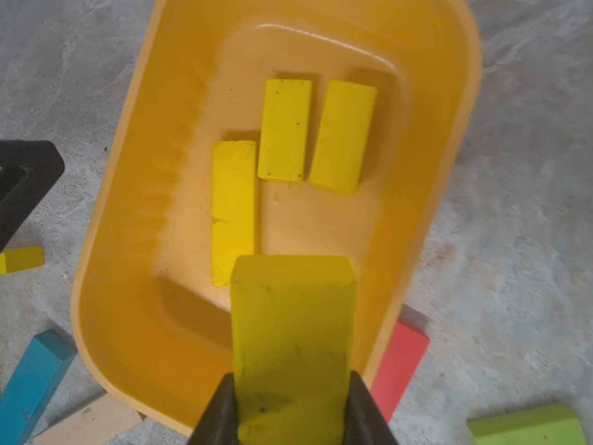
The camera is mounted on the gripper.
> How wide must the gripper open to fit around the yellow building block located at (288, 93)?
1.2 inches
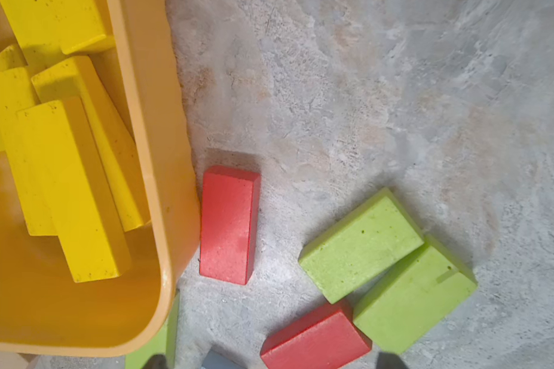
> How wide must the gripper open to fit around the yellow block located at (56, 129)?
1.2 inches
